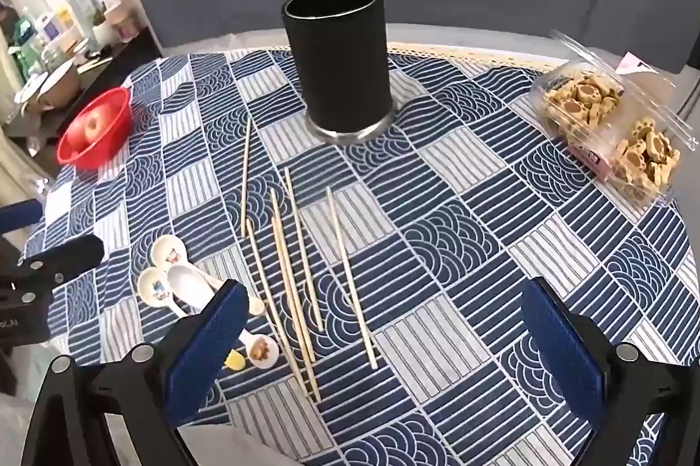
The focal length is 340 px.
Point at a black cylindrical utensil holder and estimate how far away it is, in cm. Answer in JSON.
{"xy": [333, 23], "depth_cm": 28.3}
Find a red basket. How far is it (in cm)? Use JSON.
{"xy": [95, 155], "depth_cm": 39.8}
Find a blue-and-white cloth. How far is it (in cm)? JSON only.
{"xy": [459, 205], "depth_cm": 33.8}
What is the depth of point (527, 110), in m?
0.41
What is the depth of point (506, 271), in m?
0.29
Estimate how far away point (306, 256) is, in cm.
31.4
